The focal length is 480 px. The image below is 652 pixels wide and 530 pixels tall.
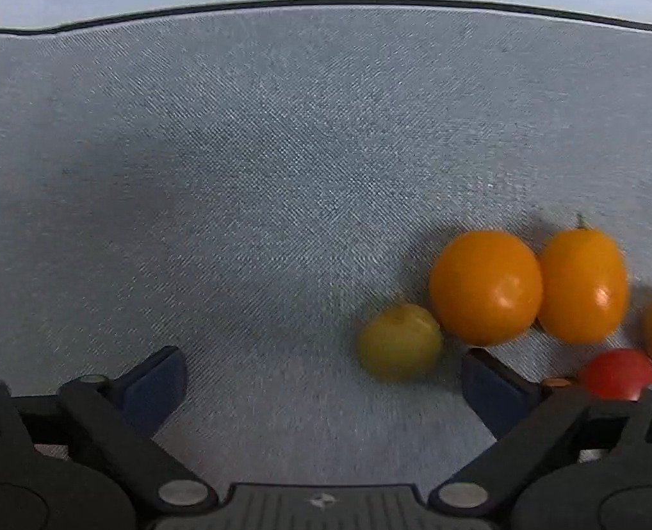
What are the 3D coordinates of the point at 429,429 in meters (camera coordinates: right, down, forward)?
(0.036, 0.057, 0.156)

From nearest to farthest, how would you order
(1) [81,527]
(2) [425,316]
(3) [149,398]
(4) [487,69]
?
(1) [81,527] < (3) [149,398] < (2) [425,316] < (4) [487,69]

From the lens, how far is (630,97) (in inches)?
6.77

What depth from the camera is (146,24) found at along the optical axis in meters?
0.181

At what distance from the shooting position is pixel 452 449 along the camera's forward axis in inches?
6.06

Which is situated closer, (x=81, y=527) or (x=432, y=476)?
(x=81, y=527)

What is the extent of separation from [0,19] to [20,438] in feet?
0.726

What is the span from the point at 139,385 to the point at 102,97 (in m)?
0.126

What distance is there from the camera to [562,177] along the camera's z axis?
0.168 meters

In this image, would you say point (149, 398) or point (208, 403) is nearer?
point (149, 398)

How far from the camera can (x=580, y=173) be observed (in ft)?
0.551

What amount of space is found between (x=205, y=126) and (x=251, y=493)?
145mm

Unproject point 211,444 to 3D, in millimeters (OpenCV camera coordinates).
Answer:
(-40, 63, 155)

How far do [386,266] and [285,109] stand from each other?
0.230ft

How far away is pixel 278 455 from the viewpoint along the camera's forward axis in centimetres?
15.5

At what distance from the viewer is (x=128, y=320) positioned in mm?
161

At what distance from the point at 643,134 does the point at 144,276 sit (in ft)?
0.702

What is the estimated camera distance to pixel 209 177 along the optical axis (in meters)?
0.170

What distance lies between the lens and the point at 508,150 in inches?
6.69

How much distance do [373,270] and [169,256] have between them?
0.238 ft

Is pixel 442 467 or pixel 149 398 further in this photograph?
pixel 442 467

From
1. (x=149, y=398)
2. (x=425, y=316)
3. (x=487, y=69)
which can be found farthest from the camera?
(x=487, y=69)

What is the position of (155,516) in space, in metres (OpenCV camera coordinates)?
(-0.024, 0.036, 0.058)
